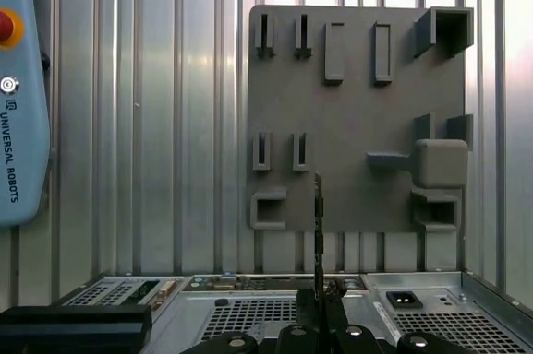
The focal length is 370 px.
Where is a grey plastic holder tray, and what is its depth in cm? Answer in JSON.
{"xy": [344, 78], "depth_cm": 34.8}
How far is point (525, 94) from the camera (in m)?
0.359
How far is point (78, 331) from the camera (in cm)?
21.2
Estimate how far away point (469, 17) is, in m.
0.314
